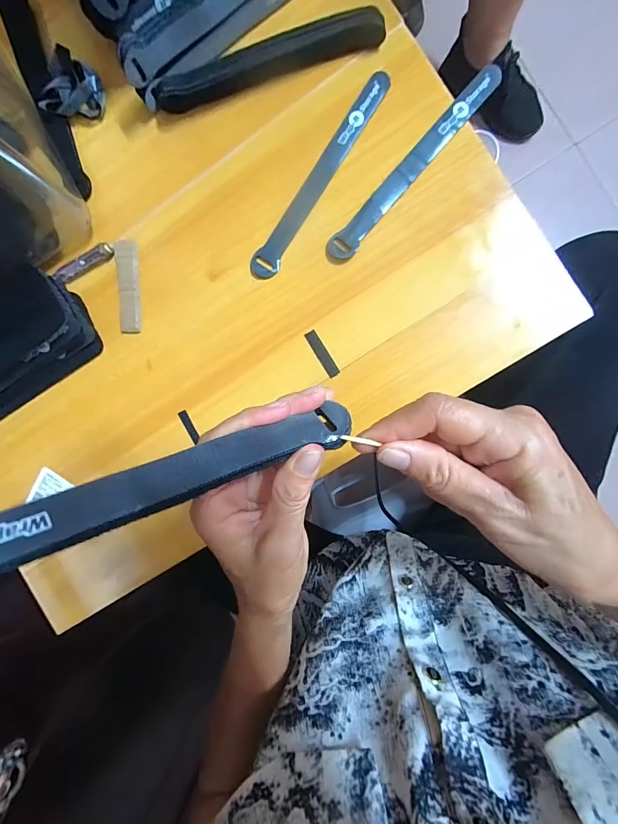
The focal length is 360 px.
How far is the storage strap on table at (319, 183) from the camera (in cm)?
32.4
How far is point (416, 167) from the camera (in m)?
0.310
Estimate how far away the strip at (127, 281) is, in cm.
34.9
